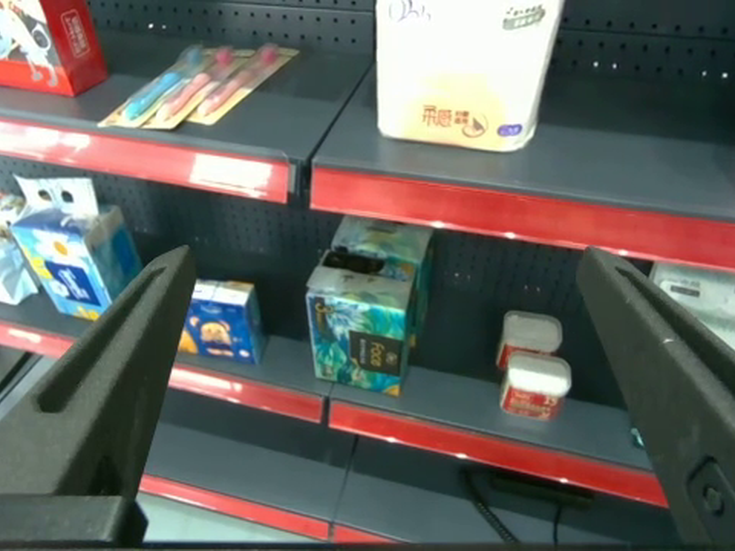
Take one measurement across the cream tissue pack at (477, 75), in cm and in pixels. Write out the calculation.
Actual span ≈ 15.2 cm
Endpoints: (377, 75), (544, 75)
Span in the image = 544 − 377 = 167 px
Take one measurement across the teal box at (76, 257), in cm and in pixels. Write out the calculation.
Actual span ≈ 15.9 cm
Endpoints: (40, 279), (126, 229)
Span in the image = √((126 − 40)² + (279 − 229)²) = 99 px
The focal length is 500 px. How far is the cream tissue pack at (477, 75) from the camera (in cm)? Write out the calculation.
Depth = focal length × actual span / span in the image = 500 × 15.2 / 167 = 45.5 cm
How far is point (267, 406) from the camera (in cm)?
75.7
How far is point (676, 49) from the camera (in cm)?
58.3
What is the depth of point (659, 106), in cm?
56.7
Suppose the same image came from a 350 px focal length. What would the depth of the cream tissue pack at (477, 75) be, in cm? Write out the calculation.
Depth = focal length × actual span / span in the image = 350 × 15.2 / 167 = 31.9 cm
